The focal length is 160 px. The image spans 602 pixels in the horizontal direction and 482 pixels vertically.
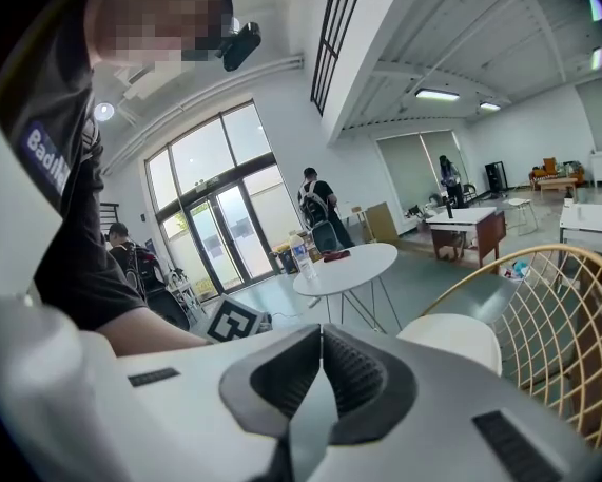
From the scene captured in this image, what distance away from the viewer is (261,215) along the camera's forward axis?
3646mm

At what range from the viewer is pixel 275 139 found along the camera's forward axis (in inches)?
127.35

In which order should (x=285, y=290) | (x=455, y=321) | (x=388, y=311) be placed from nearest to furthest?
(x=455, y=321), (x=388, y=311), (x=285, y=290)

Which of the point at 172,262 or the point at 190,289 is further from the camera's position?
the point at 172,262

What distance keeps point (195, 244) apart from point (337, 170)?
12.403 feet

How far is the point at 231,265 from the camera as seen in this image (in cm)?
372.8

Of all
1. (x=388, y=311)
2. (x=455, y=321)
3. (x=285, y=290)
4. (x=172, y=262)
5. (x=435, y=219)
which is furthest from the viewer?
(x=172, y=262)

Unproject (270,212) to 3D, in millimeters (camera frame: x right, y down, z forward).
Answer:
(-707, -654, 3647)

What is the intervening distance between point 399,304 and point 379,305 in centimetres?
18.2

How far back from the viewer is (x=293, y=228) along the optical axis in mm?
3688

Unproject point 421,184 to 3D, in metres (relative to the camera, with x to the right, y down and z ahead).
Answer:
(3.316, -1.640, 3.602)

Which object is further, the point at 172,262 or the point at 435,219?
the point at 172,262

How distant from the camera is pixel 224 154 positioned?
11.439 ft

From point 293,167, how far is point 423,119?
4212 millimetres

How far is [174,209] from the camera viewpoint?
354.0 cm

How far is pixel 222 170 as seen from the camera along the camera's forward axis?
3518 millimetres

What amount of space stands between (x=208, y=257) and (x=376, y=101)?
16.355ft

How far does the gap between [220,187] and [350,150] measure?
122.83 inches

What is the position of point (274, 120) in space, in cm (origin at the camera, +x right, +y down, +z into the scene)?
(-65.9, -274.2, 318.2)

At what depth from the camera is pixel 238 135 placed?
11.302 feet

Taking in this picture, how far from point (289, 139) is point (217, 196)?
2.10 m

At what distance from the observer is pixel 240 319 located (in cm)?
19.0

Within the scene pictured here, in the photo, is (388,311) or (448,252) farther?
(448,252)
